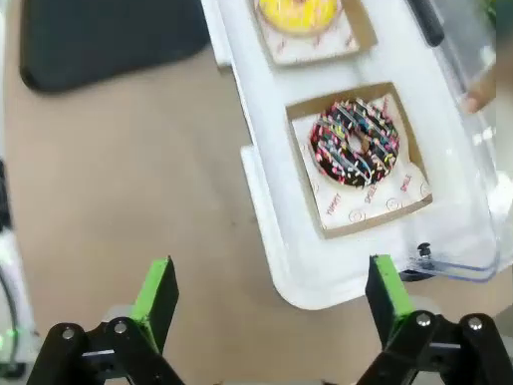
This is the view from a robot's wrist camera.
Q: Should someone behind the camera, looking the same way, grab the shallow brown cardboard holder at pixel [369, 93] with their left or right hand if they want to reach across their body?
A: Left
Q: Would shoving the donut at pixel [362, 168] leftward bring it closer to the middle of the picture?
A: Yes
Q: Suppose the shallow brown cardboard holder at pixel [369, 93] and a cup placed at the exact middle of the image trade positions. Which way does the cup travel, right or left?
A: Right
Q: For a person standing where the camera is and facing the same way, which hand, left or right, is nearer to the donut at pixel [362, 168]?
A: Right
